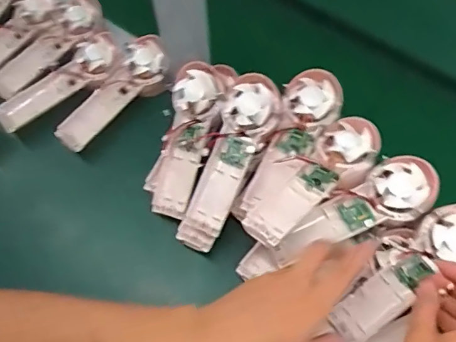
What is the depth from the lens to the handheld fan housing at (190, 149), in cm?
50.6
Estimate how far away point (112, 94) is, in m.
0.548
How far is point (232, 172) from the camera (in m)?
0.475
